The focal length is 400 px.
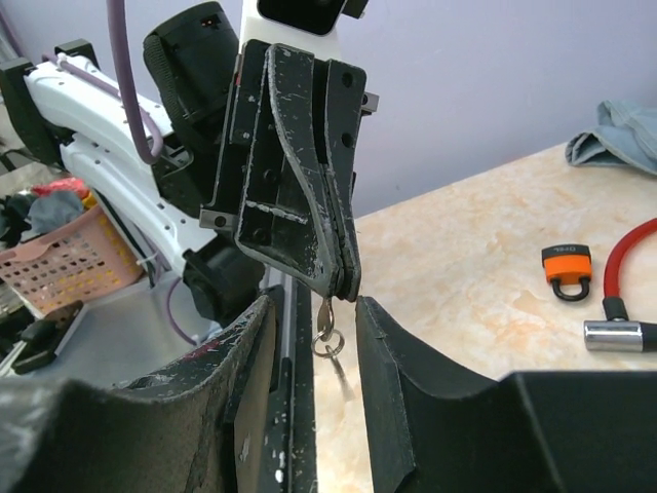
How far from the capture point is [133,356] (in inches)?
24.03

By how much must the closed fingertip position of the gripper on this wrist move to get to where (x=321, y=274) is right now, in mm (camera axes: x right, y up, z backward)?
(1, 11, -5)

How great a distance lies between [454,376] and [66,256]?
871 mm

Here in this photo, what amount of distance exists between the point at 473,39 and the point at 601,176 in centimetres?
29.2

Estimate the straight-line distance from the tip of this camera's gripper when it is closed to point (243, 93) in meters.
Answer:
0.110

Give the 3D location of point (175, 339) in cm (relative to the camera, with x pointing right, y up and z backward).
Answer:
(-23.3, -13.6, -60.8)

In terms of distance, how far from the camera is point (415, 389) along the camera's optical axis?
0.066 meters

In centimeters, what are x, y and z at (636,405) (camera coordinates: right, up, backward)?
(2.6, -1.3, -3.3)

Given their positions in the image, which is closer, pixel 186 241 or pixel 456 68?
pixel 186 241

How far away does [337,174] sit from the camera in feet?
0.576

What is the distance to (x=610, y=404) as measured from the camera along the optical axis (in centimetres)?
3.3

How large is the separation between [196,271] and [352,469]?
0.249 m

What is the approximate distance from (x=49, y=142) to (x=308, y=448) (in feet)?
1.403

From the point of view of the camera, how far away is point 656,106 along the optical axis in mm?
706

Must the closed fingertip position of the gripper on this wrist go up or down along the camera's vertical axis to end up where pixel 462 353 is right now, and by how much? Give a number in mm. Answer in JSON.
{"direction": "down", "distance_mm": 83}

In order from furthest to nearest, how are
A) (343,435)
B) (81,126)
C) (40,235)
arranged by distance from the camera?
1. (40,235)
2. (81,126)
3. (343,435)

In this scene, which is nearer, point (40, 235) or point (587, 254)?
point (587, 254)

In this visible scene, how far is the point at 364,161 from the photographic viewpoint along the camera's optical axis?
2.422 feet

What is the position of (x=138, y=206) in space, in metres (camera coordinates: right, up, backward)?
(-0.212, 0.048, -0.446)

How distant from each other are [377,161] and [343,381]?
1.450 feet

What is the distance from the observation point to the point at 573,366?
343 millimetres

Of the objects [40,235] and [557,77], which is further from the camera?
[40,235]

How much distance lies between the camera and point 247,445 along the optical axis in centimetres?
8.3

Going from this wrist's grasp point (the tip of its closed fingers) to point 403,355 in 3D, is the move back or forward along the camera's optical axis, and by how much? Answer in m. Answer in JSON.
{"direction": "back", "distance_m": 0.060}

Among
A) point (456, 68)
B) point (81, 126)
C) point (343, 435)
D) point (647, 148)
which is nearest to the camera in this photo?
point (343, 435)

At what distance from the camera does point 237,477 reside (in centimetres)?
7.2

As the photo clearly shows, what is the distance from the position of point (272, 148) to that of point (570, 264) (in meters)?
0.358
